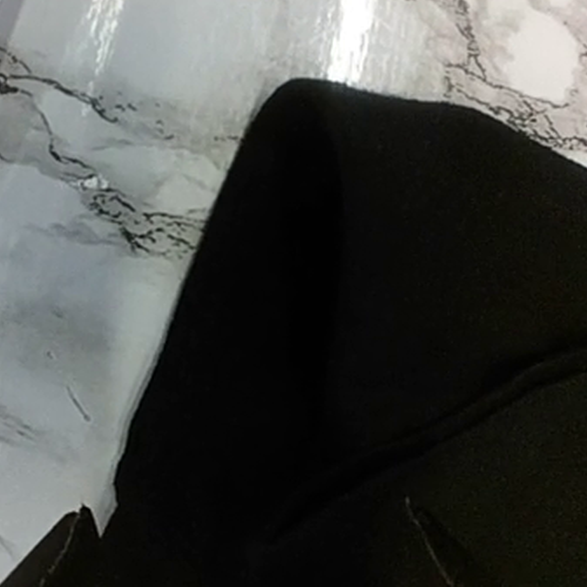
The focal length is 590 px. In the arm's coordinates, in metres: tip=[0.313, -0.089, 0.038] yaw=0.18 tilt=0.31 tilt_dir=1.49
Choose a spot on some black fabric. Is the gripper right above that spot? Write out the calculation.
Black fabric: at (464, 398)
Spot straight below the gripper: (236, 469)
Offset right in the image: about 0.049 m
Offset up in the image: about 0.013 m
Image right, in the arm's axes = (cos(yaw), sin(yaw)) = (cos(0.18), sin(0.18)) = (0.984, 0.179)
Image up, in the arm's axes = (-sin(yaw), cos(yaw)) = (-0.179, 0.984)
Move = offset right * image right + offset up * image up = 0.049 * (0.984, 0.179) + 0.013 * (-0.179, 0.984) = (0.046, 0.022) m
Target = tip + move = (0.313, -0.089) + (0.046, 0.022) = (0.359, -0.067) m
Length of the move = sqrt(0.046^2 + 0.022^2) = 0.051 m
Lined up (within 0.02 m)? 0.051 >= 0.02, so no
